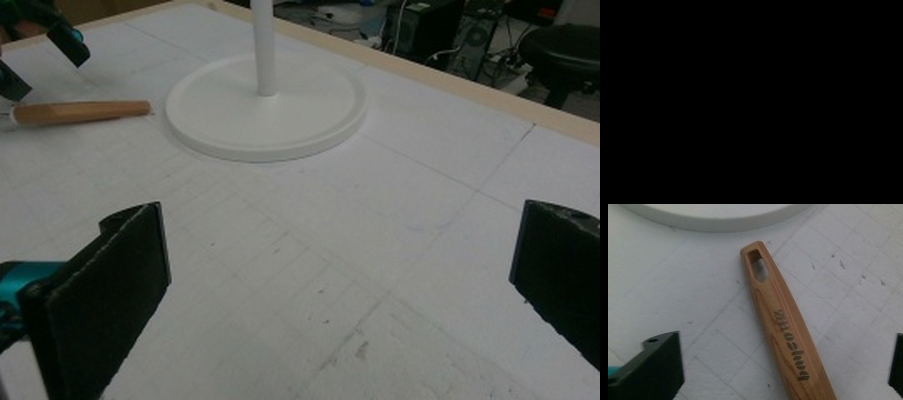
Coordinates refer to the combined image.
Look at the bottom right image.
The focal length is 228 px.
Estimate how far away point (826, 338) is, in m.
0.140
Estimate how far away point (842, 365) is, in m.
0.136
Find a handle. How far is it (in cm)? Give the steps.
Position in the image: (788, 345)
Edges: (773, 357), (813, 341)
Size in pixels = √((813 − 773)² + (357 − 341)²) = 43 px
Actual size ≈ 2.2 cm
Distance = focal length × actual size / size in pixels = 228 × 2.2 / 43 = 11.7 cm
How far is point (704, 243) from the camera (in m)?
0.147
